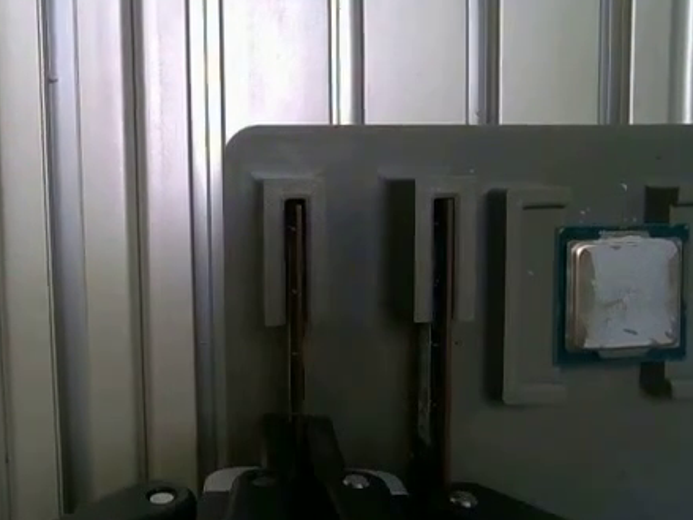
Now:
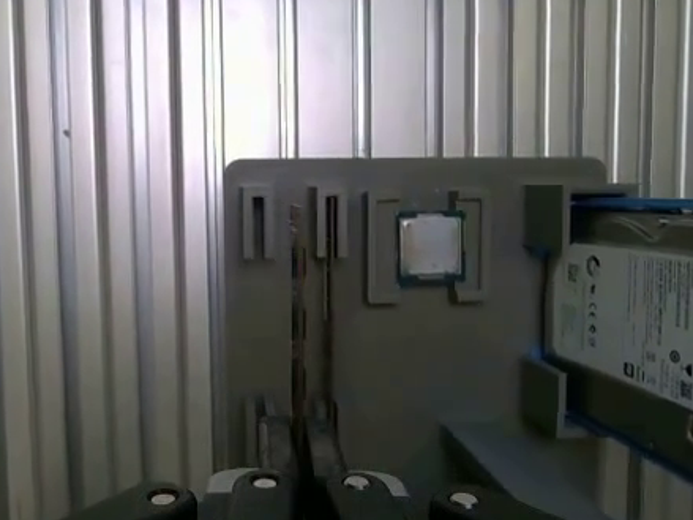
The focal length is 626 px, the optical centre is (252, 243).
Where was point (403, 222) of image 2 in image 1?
[574, 247]
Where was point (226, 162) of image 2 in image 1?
[228, 127]
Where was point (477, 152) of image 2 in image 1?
[691, 113]
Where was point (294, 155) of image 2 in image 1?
[355, 119]
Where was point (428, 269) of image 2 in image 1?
[620, 339]
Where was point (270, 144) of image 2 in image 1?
[310, 97]
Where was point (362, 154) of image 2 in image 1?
[479, 116]
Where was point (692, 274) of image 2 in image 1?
out of view
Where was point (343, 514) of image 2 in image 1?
on the gripper
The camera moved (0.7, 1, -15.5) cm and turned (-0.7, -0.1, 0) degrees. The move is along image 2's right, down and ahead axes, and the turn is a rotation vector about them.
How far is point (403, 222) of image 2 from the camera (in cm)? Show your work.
Same point in image 1: (574, 247)
Lens distortion: small
Without the rotation = (574, 247) rotated by (0.7, 0.1, 0) degrees = (575, 239)
Disparity in x = 575 - 403 = 172 px
Pixels from centre = 575 - 252 = 323 px
Depth = (focal length · move right - pixels from centre · move ahead) / disparity = (626 · 0.7 - 323 · (-15.5)) / 172 = (438.2 - (-5006.5)) / 172 = 5444.7 / 172 = 31.7 cm
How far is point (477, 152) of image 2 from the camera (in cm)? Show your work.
Same point in image 1: (691, 113)
Lens distortion: small
Without the rotation = (691, 113) rotated by (0.7, 0.1, 0) degrees = (694, 105)
Disparity in x = 694 - 477 = 217 px
Pixels from centre = 694 - 252 = 442 px
Depth = (focal length · move right - pixels from centre · move ahead) / disparity = (626 · 0.7 - 442 · (-15.5)) / 217 = (438.2 - (-6851)) / 217 = 7289.2 / 217 = 33.6 cm
